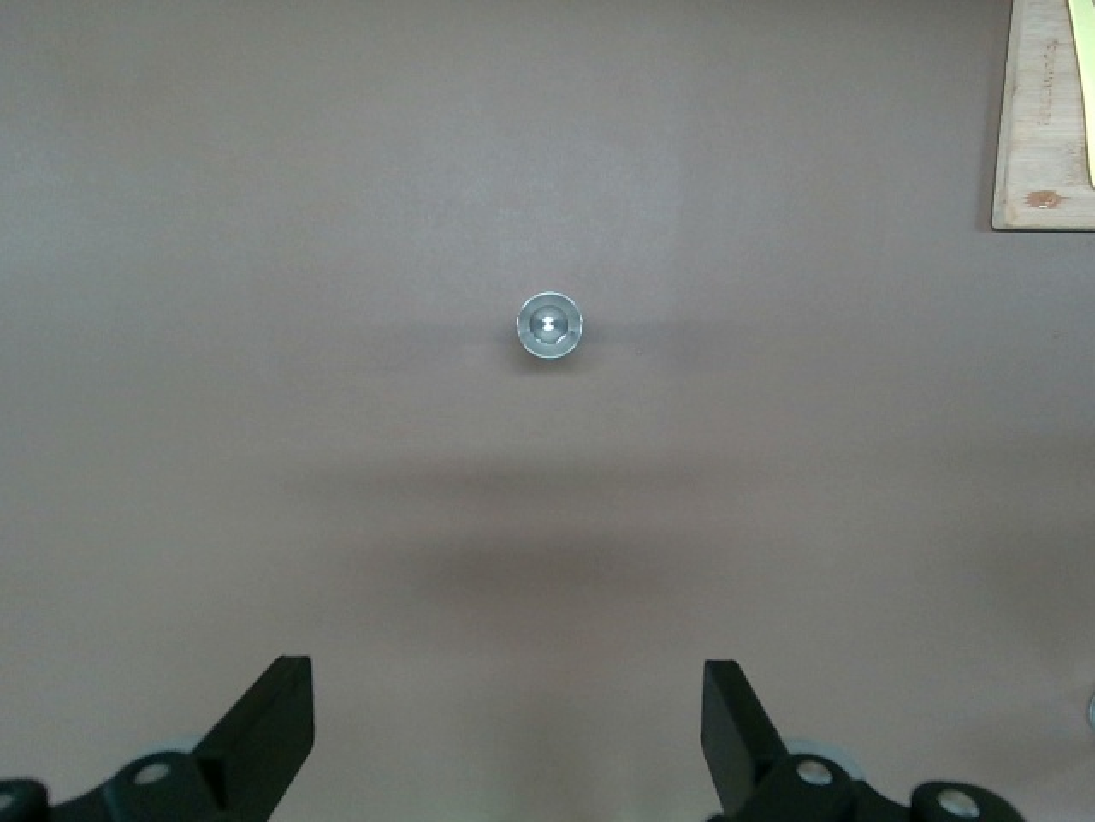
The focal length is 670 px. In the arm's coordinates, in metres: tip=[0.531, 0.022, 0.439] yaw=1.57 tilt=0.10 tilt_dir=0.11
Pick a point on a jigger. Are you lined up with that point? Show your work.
Jigger: pixel (551, 327)
Spot straight below the gripper: (536, 397)
Offset right in the picture: about 0.015 m
Offset up in the picture: about 0.062 m
Picture right, in the arm's axes = (cos(yaw), sin(yaw)) = (cos(1.57), sin(1.57)) = (0.001, 1.000)
Picture up, in the arm's axes = (-sin(yaw), cos(yaw)) = (-1.000, 0.001)
Move = offset right * picture right + offset up * picture up = 0.015 * (0.001, 1.000) + 0.062 * (-1.000, 0.001) = (-0.062, 0.015) m
New position = tip + move = (0.531, 0.022) + (-0.062, 0.015) = (0.469, 0.037) m
Distance to move = sqrt((-0.062)^2 + 0.015^2) = 0.064 m
Lined up (within 0.02 m)? 0.064 >= 0.02, so no
